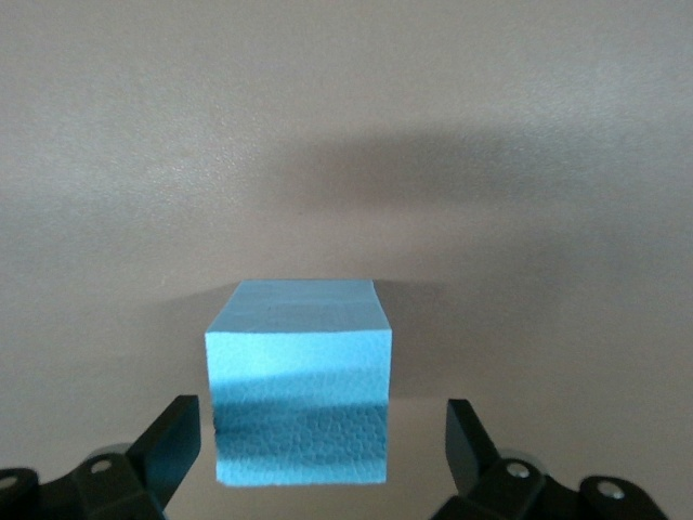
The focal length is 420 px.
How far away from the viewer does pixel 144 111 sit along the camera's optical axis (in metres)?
0.169

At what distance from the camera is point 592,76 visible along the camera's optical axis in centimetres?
17.7

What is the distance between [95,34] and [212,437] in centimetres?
18.1

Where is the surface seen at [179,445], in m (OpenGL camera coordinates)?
(-0.055, -0.058, -0.133)

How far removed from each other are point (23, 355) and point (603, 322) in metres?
0.271

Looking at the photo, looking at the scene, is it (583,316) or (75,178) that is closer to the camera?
(75,178)

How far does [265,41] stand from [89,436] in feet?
0.642

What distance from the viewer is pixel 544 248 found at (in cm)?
19.2

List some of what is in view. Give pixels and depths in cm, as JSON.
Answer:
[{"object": "blue block", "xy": [298, 379], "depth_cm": 13.4}]

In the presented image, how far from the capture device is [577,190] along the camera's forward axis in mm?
187

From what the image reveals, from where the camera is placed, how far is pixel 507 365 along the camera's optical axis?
203 mm

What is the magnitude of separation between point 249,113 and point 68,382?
0.148 meters

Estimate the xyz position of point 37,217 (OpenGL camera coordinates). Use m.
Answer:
(-0.132, 0.020, -0.175)

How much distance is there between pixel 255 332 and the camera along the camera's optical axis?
0.431 feet

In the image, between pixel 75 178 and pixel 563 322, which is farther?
pixel 563 322

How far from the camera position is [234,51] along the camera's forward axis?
16.6 centimetres

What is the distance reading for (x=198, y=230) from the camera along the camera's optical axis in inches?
7.11
